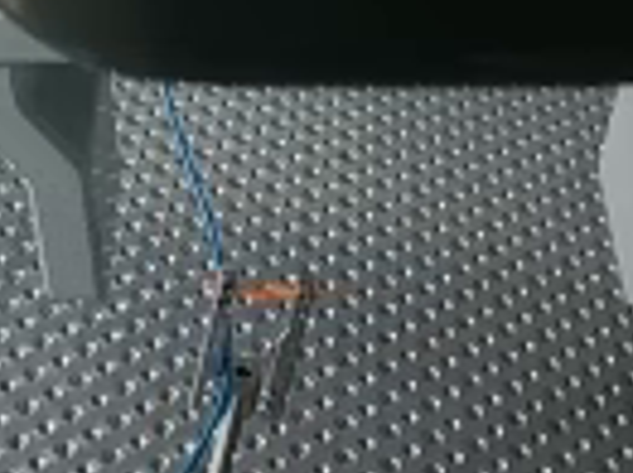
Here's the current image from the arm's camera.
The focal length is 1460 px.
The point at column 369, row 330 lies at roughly 708 millimetres from the camera.
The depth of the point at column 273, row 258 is 735 millimetres.
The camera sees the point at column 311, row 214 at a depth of 768 millimetres.
